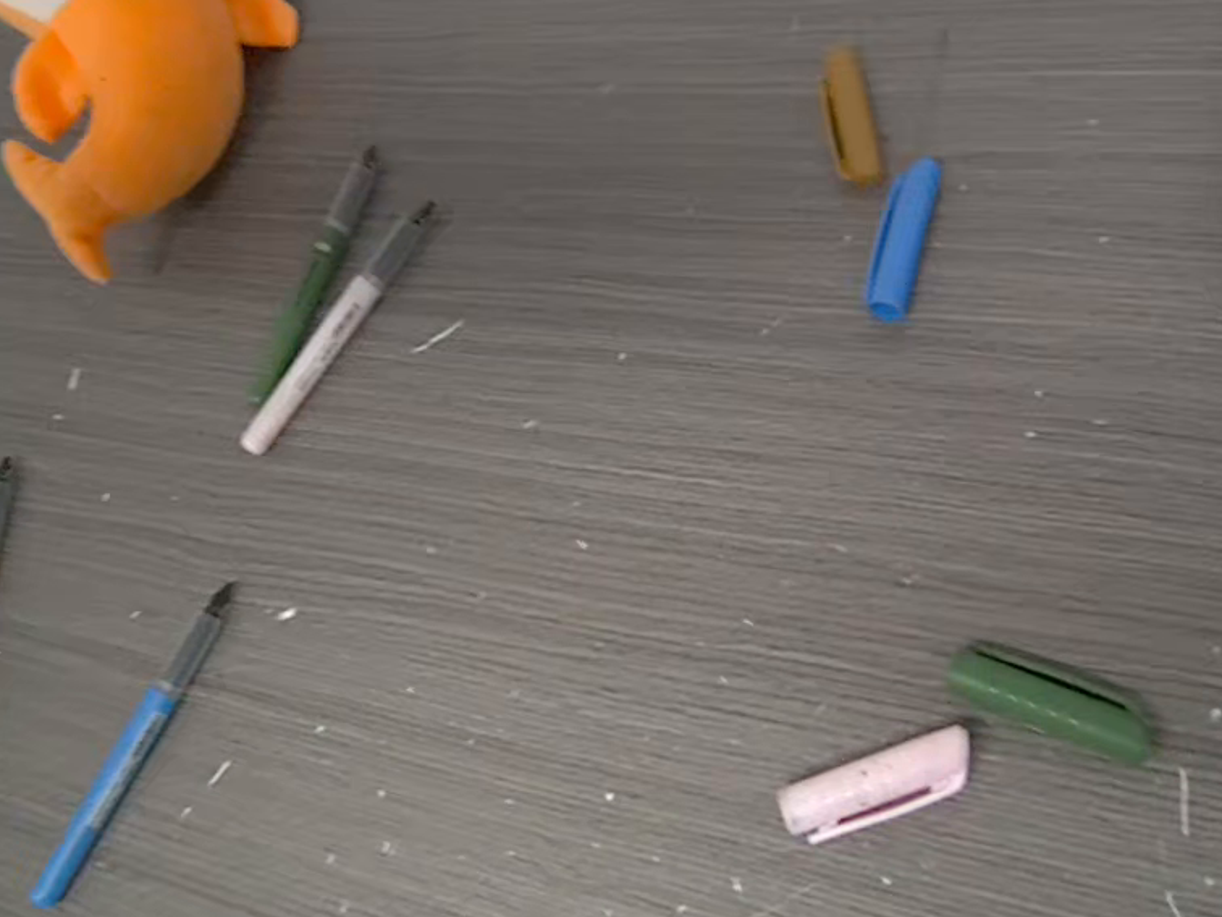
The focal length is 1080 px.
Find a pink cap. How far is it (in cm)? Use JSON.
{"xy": [875, 781], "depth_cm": 31.7}
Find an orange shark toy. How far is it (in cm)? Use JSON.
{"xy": [112, 38], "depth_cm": 48.1}
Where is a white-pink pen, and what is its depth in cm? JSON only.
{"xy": [338, 329], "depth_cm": 44.9}
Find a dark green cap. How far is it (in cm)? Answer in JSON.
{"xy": [1053, 705], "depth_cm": 31.2}
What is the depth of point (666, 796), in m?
0.345
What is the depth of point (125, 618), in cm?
43.7
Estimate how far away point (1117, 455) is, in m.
0.343
